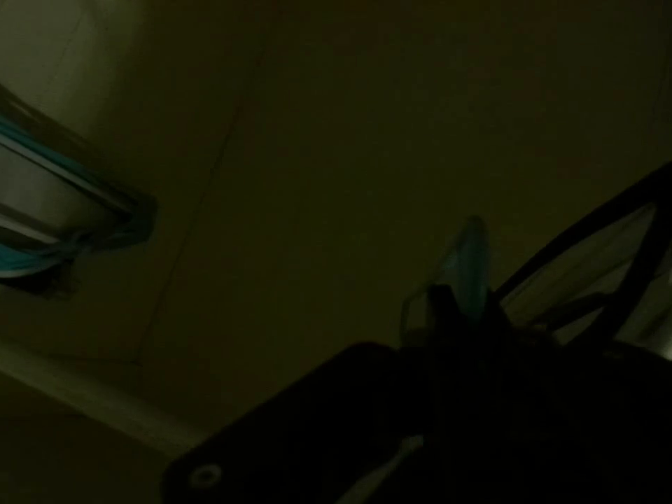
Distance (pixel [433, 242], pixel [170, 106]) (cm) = 45.4
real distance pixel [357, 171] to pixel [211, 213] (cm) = 27.0
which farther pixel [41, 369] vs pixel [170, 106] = pixel [170, 106]
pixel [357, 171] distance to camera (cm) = 84.1
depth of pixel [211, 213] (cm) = 91.6
